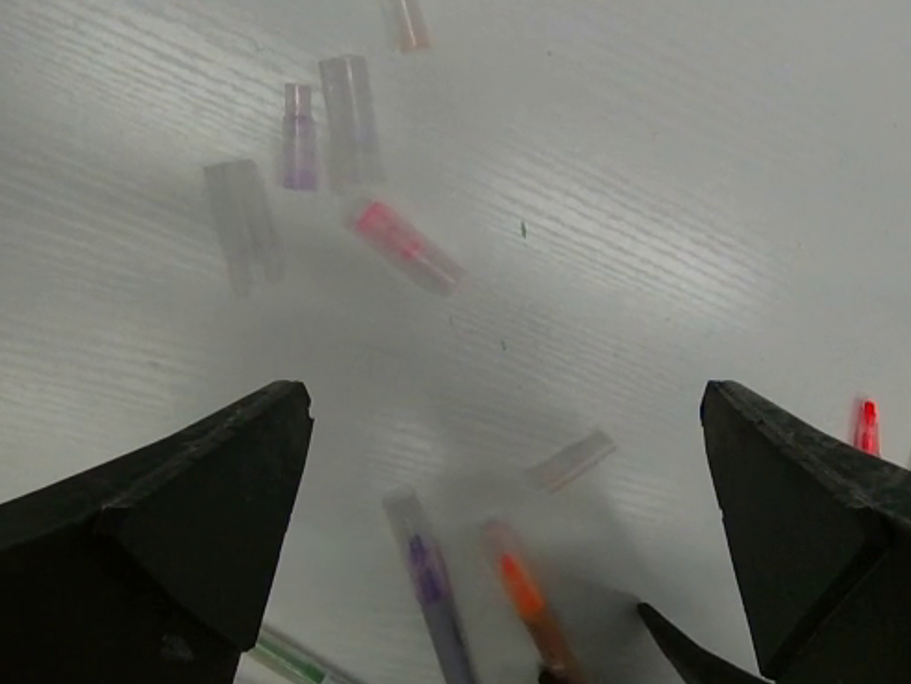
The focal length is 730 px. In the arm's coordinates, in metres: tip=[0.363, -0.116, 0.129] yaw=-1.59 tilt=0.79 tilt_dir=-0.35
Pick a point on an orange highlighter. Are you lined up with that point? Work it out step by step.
Orange highlighter: pixel (517, 579)
Going straight down, the gripper lands at: (416, 317)
Offset right in the picture ≈ 0.038 m
Offset up in the picture ≈ -0.109 m
Picture right, in the arm's axes = (cos(yaw), sin(yaw)) = (cos(-1.59), sin(-1.59)) = (-0.019, -1.000)
Picture up, in the arm's axes = (-sin(yaw), cos(yaw)) = (1.000, -0.019)
Move = offset right × picture right + offset up × picture up = 0.038 × (-0.019, -1.000) + (-0.109) × (1.000, -0.019) = (-0.110, -0.036) m
Target = tip + move = (0.363, -0.116) + (-0.110, -0.036) = (0.253, -0.152) m
Length of the move = √((-0.110)² + (-0.036)²) = 0.116 m
Lined up (within 0.02 m)? 0.116 ≥ 0.02, so no
